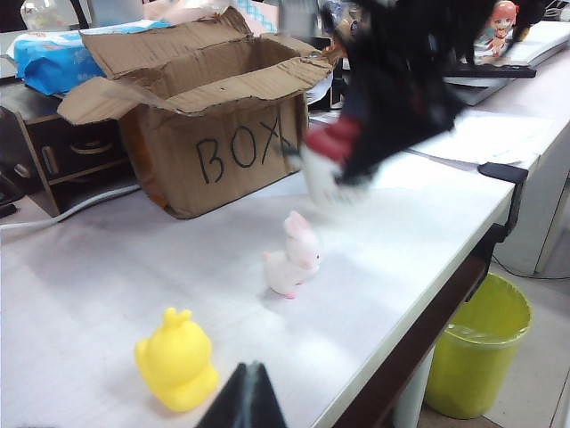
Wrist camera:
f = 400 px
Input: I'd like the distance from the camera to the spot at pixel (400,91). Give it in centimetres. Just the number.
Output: 23.2
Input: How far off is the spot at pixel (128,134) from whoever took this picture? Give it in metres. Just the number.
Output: 0.411
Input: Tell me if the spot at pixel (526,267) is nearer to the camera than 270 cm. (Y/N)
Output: Y
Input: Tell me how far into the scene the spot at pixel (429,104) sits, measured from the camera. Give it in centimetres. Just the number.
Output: 23.0
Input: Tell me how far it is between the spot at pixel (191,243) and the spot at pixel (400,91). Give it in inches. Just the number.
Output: 9.7
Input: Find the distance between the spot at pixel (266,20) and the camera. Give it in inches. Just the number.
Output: 22.6
